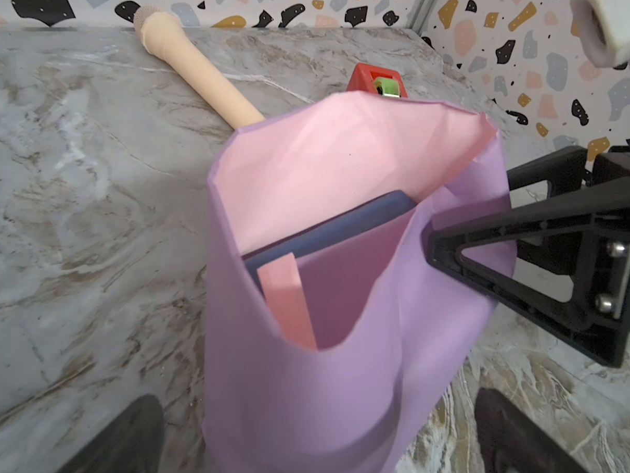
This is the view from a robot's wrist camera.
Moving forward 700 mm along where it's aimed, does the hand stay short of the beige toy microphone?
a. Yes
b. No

b. No

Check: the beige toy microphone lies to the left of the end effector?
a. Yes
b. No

a. Yes

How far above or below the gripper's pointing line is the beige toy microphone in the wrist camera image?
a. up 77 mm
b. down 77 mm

a. up 77 mm

